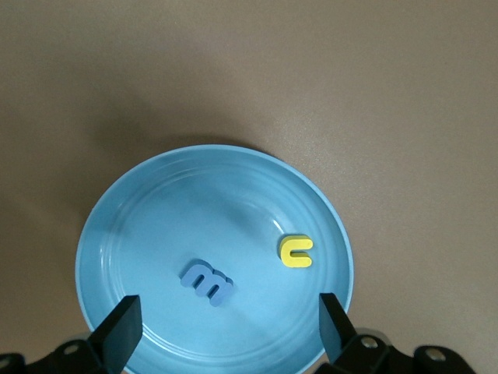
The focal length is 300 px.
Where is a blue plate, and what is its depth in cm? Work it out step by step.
Pixel: (233, 203)
Endpoints: (75, 259), (352, 259)
Apparent size = 352 − 75 = 277 px
True size ≈ 19.2 cm
Depth = focal length × true size / apparent size = 300 × 19.2 / 277 = 20.8 cm
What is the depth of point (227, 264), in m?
0.23
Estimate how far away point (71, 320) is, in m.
0.24
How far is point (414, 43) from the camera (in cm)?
21.0
